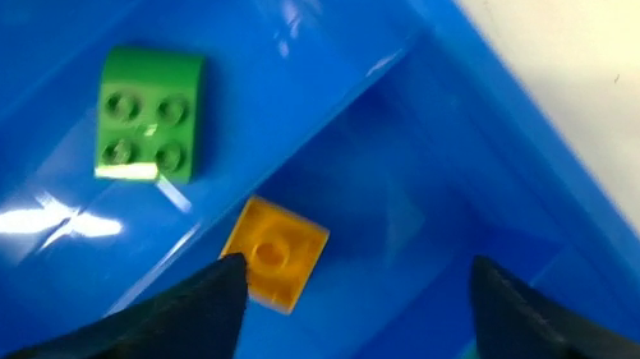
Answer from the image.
The actual length of the green lego near column 151, row 113 is close to 5 cm.
The distance between the lens and the blue bin is 17 cm.
Measured from the camera, the orange lego near column 275, row 252 is 18 cm away.
